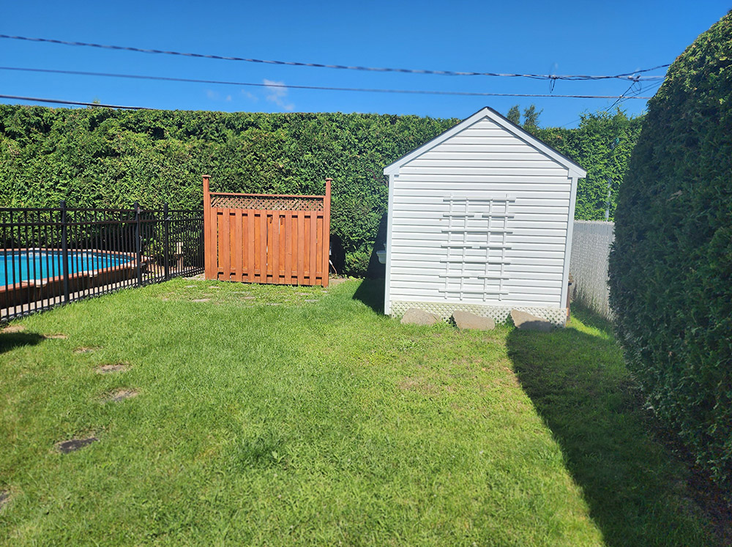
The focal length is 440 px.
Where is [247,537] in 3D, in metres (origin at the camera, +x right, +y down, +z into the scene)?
(-0.64, 1.43, 2.41)

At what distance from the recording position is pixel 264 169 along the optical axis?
37.6 ft

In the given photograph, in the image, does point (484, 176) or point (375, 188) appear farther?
point (375, 188)

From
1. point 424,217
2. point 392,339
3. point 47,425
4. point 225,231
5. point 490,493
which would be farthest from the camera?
point 225,231

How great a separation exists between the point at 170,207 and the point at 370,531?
11.1m

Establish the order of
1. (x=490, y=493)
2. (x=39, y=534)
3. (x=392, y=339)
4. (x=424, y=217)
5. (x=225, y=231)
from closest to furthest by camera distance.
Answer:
(x=39, y=534) → (x=490, y=493) → (x=392, y=339) → (x=424, y=217) → (x=225, y=231)

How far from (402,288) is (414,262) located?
0.48m

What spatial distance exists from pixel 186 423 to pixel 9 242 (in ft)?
40.6

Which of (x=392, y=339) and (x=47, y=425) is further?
(x=392, y=339)

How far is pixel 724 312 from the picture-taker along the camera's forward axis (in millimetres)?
2871

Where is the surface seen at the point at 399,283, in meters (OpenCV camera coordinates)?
(0.56, 0.17, 7.52)

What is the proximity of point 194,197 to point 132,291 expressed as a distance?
4.01 metres

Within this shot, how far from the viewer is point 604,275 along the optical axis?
8.27m

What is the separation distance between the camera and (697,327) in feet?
10.0

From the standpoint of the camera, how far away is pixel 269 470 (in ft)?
9.76

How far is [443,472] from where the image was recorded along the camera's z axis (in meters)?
3.04

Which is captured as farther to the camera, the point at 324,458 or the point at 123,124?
the point at 123,124

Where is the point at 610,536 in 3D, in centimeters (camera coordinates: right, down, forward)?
(137, 148, 250)

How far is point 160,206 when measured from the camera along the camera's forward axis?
11.9 meters

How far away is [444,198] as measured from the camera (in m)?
7.26

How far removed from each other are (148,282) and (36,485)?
7.31m

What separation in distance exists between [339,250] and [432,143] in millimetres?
5289

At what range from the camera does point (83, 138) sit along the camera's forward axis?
12039 mm
